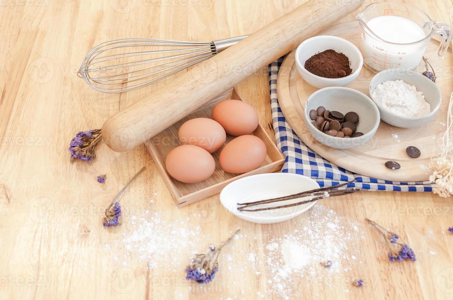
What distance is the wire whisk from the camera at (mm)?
736 millimetres
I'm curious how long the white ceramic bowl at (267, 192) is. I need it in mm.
106 millimetres
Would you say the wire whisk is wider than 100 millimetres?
no
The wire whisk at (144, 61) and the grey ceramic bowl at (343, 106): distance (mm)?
249 millimetres
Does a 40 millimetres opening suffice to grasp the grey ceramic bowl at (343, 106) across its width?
no
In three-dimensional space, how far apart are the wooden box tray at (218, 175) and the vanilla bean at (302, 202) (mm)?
104 millimetres
